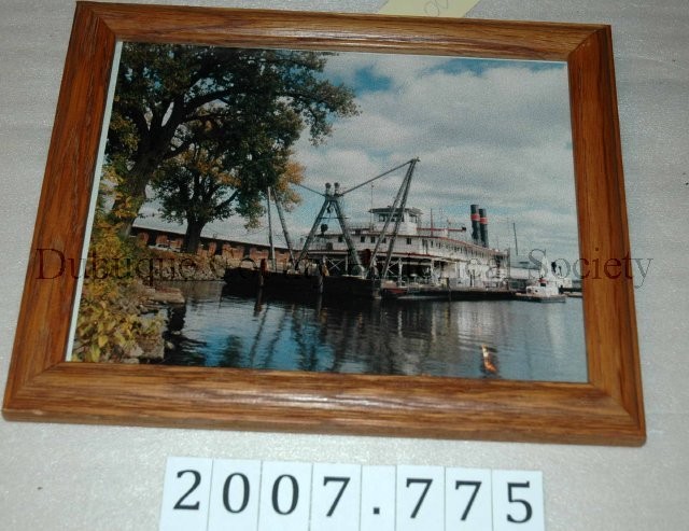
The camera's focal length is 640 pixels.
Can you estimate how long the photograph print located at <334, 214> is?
I'd say 250 millimeters.

